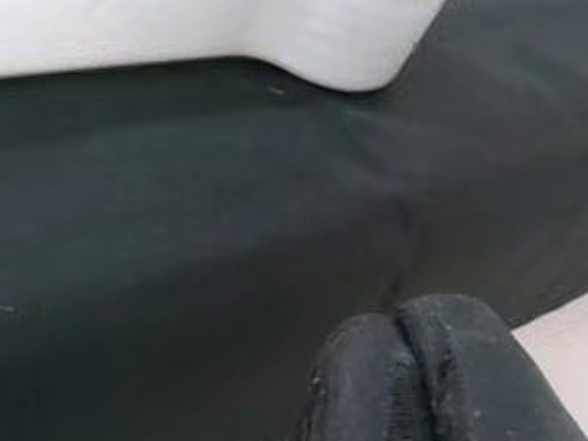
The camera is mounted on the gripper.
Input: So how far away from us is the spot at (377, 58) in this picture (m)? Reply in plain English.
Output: From the viewpoint of this photo, the spot at (377, 58) is 0.252 meters away.
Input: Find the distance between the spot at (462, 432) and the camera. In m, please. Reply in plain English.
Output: The range from the camera to the spot at (462, 432) is 0.065 meters.
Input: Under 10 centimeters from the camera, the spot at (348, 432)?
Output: Yes.
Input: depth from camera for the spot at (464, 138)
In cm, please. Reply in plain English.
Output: The estimated depth of the spot at (464, 138) from the camera is 27.3 centimeters.
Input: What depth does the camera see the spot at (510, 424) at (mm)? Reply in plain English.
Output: The spot at (510, 424) lies at roughly 65 millimeters from the camera.
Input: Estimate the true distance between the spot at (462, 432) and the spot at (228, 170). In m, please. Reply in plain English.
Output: The segment joining the spot at (462, 432) and the spot at (228, 170) has a length of 0.162 meters.
